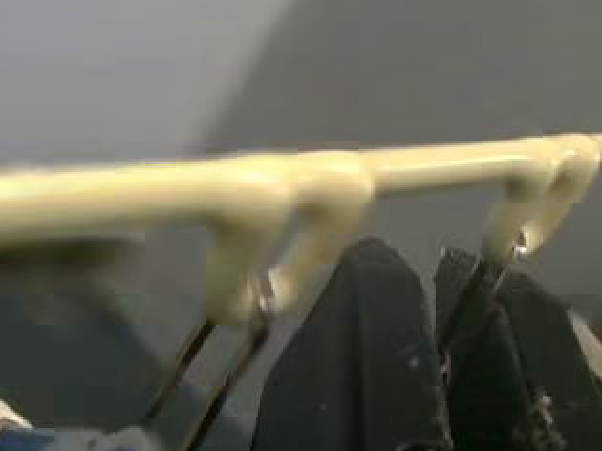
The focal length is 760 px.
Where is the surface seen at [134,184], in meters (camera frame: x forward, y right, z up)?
(0.075, -0.016, 0.004)

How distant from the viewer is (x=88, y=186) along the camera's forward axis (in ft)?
0.244

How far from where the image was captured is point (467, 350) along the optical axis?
81 millimetres

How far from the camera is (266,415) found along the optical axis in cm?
7.2

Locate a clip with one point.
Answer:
[522,243]

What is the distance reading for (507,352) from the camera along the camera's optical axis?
2.93 inches

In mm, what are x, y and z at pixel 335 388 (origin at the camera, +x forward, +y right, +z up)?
(69, 3, -15)

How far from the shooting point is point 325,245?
8.2cm

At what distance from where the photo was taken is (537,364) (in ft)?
0.238

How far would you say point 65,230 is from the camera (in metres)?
0.073

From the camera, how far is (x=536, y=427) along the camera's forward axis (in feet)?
0.217
